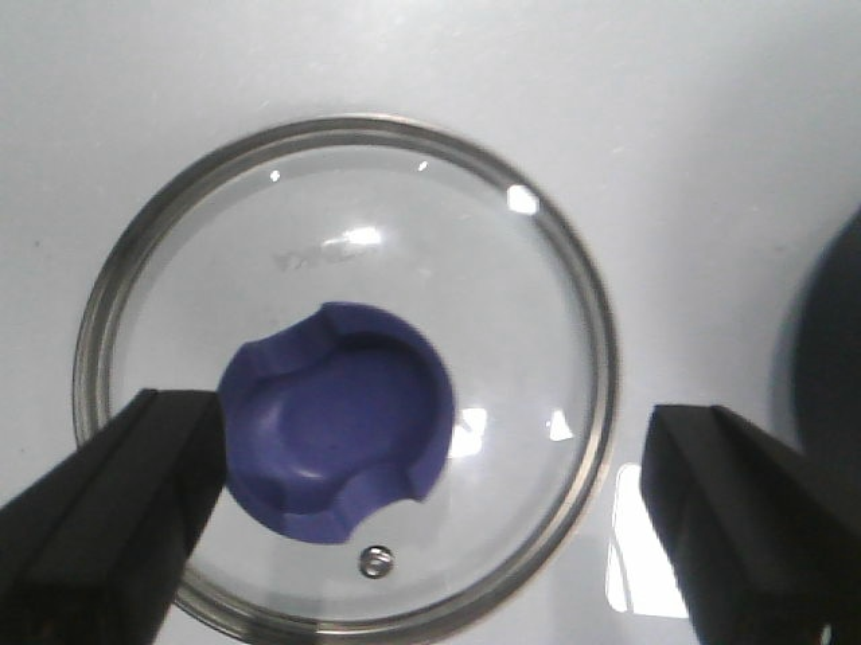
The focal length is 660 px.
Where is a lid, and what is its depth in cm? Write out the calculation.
Pixel: (386, 218)
Edges: (214, 153), (491, 606)
Span in the image = sqrt((491 - 214)^2 + (606 - 153)^2) = 531 px
Physical span ≈ 17.1 cm
Depth = focal length * physical span / span in the image = 660 * 17.1 / 531 = 21.3 cm
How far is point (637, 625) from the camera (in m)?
0.221
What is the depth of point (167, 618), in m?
0.211
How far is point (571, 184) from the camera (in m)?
0.216
